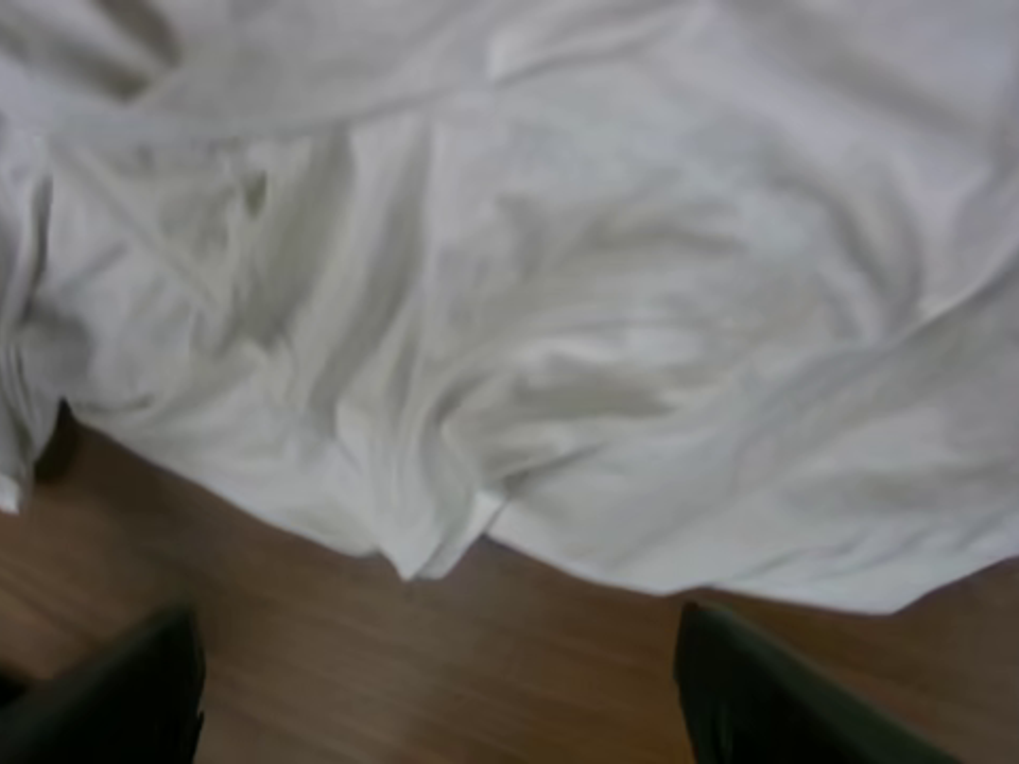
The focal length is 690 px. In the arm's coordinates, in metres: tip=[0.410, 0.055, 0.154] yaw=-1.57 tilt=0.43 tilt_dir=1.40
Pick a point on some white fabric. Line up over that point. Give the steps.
White fabric: pixel (633, 285)
Going straight down, the gripper lands at: (652, 334)
Gap right in the image: about -0.009 m
Gap up in the image: about 0.015 m
Image right, in the arm's axes = (cos(yaw), sin(yaw)) = (cos(-1.57), sin(-1.57)) = (0.001, -1.000)
Image up, in the arm's axes = (-sin(yaw), cos(yaw)) = (1.000, 0.001)
Move = gap right * image right + gap up * image up = -0.009 * (0.001, -1.000) + 0.015 * (1.000, 0.001) = (0.015, 0.009) m
Target = tip + move = (0.410, 0.055) + (0.015, 0.009) = (0.425, 0.064) m
Length of the move = sqrt(0.015^2 + 0.009^2) = 0.017 m
Lined up before the move (within 0.02 m)? 0.017 < 0.02, so yes
